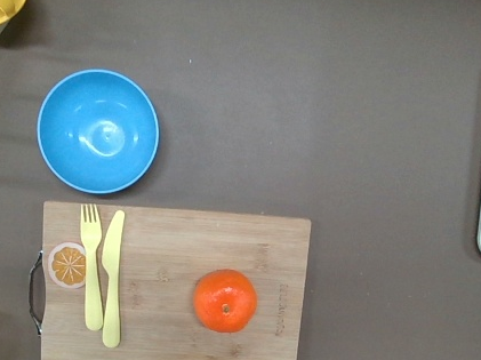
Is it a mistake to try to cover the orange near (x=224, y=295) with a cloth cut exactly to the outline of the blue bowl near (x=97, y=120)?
No

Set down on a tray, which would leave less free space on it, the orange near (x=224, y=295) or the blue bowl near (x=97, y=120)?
The blue bowl

